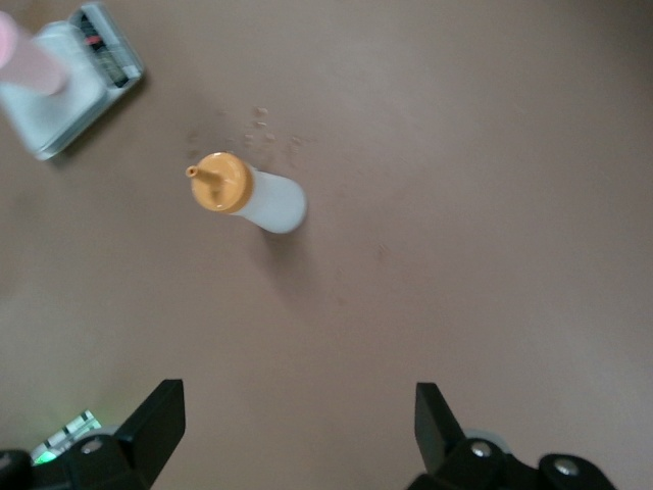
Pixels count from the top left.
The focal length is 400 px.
Query: How far must the arm move sideways so the gripper is aligned with the bottle at 228,186?
A. 7.6 centimeters right
B. 7.6 centimeters left
Result: B
Query: Along the direction of approach, how far does the bottle at 228,186 lie ahead of the tips?
A. 19.7 centimeters
B. 50.2 centimeters
C. 80.0 centimeters
D. 31.4 centimeters
Result: A
Query: In the wrist camera's image, what's the vertical gap between the bottle at 228,186 and the gripper's pointing direction?
A. 9.1 centimeters down
B. 9.1 centimeters up
Result: B
